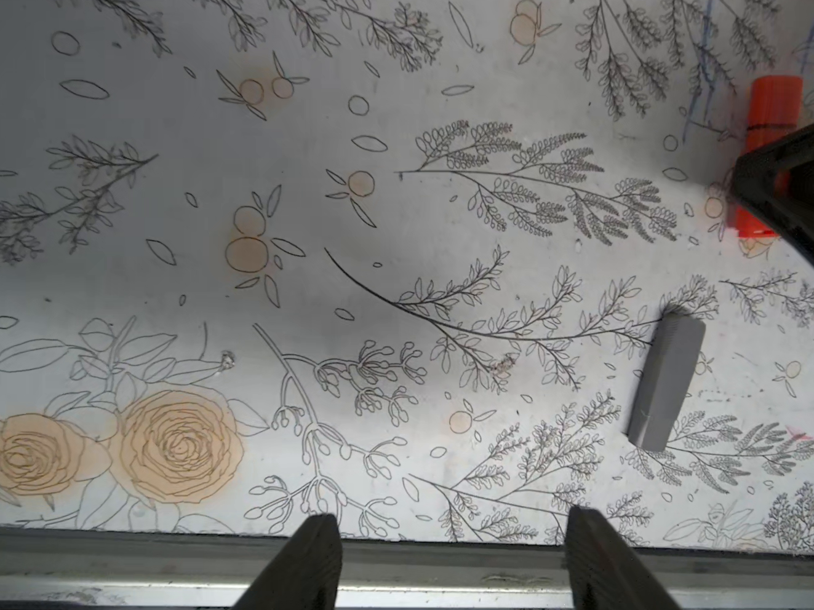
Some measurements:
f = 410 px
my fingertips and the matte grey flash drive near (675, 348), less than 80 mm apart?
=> No
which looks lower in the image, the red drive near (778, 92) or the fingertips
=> In the image, the fingertips appear lower than the red drive near (778, 92).
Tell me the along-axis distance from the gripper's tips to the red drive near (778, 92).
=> 11.1 cm from the fingertips.
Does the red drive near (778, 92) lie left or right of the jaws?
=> I'm going with right.
